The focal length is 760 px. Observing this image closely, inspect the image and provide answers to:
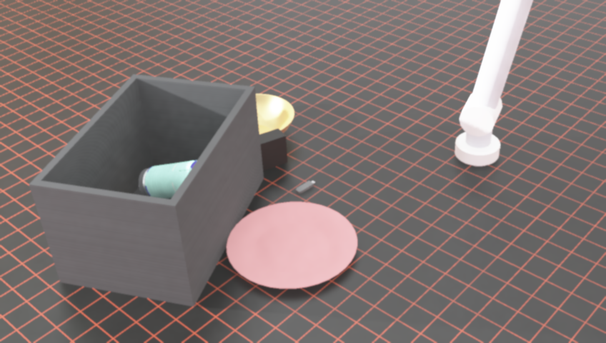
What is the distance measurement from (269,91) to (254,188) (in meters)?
0.421

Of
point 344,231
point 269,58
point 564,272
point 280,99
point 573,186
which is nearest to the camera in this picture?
point 564,272

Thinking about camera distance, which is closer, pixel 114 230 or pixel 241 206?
pixel 114 230

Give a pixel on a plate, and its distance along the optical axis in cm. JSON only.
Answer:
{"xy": [291, 245], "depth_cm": 141.1}

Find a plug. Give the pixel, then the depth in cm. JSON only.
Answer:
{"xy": [305, 186], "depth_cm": 155.2}

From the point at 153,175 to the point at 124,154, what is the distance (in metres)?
0.138

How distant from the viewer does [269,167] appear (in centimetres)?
161.8

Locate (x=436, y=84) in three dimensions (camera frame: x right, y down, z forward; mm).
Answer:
(332, -215, 1879)

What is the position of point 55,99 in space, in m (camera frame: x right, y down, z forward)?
(-0.623, -0.181, 1.908)

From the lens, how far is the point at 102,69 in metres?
2.029

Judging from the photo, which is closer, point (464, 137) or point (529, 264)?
point (529, 264)

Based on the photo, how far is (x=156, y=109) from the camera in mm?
1549

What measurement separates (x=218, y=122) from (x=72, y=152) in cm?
31.3

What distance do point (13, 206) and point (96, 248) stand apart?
37.3 cm

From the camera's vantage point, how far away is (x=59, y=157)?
1.296 m

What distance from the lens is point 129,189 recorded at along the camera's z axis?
1547 mm

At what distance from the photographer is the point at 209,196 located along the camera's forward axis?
4.289ft

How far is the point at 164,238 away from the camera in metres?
1.221

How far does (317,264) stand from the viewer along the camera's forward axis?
1366 millimetres
